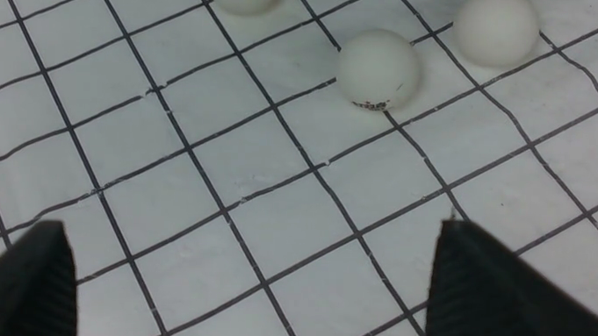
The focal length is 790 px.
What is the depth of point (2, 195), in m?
0.384
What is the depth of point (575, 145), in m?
0.382
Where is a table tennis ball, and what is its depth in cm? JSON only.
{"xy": [377, 67], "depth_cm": 37.6}
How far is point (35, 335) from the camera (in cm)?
9.8
